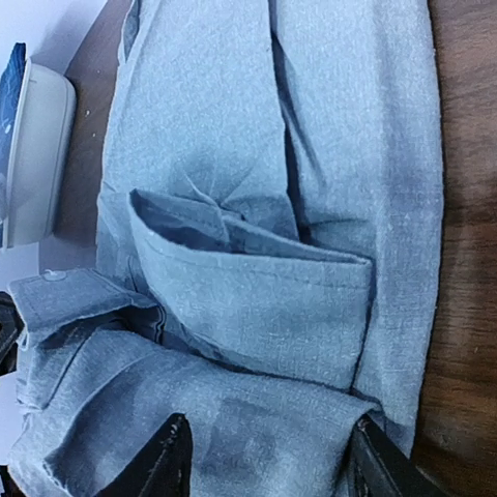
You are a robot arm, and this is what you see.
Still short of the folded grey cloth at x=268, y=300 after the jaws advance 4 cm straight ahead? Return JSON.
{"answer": false}
